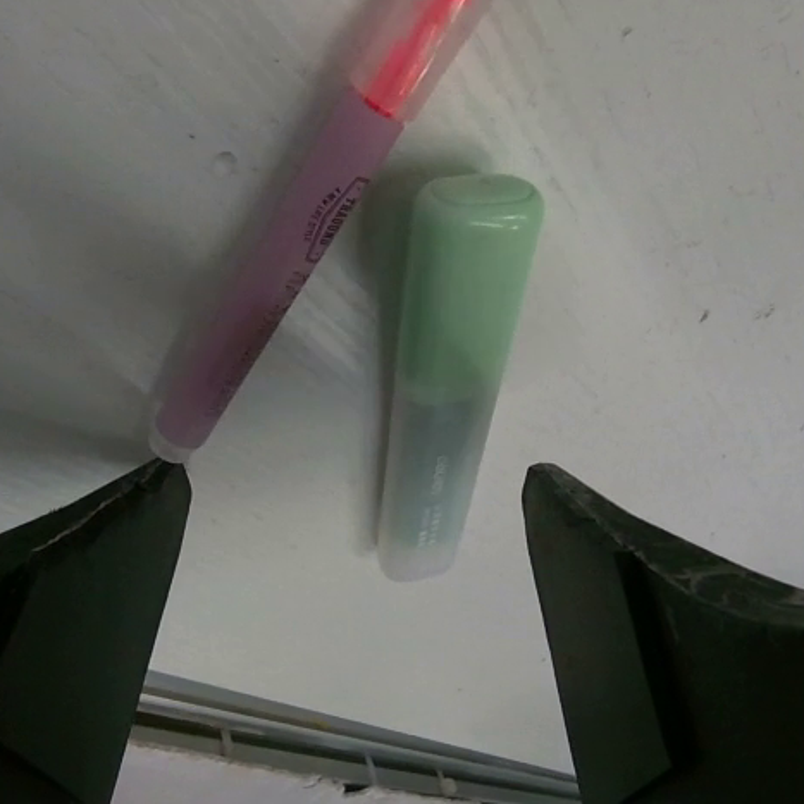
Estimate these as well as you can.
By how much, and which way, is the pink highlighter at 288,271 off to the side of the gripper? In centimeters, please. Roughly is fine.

left 1cm

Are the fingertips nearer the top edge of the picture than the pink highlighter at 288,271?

no

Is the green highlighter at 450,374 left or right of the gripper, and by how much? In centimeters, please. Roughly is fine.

right 2cm

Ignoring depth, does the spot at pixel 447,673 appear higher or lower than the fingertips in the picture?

lower

